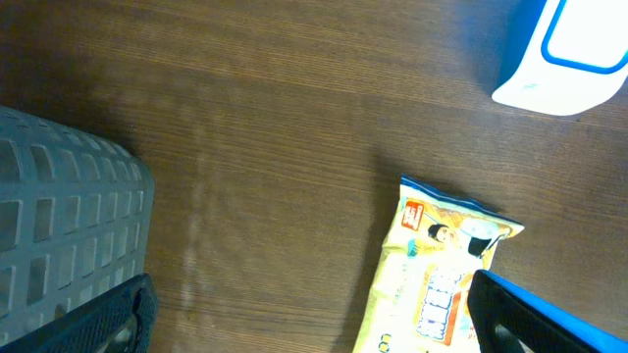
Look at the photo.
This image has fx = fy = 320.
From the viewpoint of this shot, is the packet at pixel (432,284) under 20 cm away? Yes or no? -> no
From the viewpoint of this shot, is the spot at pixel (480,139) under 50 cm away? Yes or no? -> yes
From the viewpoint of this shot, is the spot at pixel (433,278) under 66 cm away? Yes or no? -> yes
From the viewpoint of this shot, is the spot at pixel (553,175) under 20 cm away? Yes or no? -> no
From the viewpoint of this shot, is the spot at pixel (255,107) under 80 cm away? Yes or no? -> yes
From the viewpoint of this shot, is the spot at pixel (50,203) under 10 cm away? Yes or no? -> no
